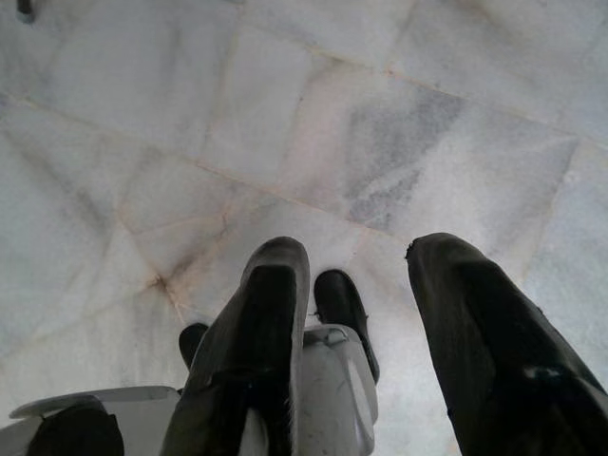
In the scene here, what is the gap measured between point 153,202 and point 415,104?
487mm

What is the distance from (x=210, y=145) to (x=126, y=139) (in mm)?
163

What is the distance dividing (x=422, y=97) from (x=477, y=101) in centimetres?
8.9

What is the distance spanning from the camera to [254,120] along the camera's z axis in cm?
67.4

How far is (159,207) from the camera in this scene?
689mm

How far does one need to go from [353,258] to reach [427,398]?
0.25 metres

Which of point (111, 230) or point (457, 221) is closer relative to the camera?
point (457, 221)

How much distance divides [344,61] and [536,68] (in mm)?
313

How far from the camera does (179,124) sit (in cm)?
69.3

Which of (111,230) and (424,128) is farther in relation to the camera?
(111,230)

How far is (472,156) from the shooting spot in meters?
0.63

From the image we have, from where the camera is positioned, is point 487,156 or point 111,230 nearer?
point 487,156

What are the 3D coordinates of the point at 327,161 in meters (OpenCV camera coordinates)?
(0.040, -0.108, 0.655)

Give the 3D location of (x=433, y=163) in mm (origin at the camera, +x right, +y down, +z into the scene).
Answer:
(214, -100, 633)

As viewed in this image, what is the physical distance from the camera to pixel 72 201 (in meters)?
0.71

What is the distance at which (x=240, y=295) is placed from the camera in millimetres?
71

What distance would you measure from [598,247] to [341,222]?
0.41 meters

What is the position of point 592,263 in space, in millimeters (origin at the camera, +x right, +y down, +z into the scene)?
(455, 62, 603)

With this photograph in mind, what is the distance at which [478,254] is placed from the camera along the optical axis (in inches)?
3.37

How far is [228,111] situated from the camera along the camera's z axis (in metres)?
0.68

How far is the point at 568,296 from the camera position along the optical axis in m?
0.61
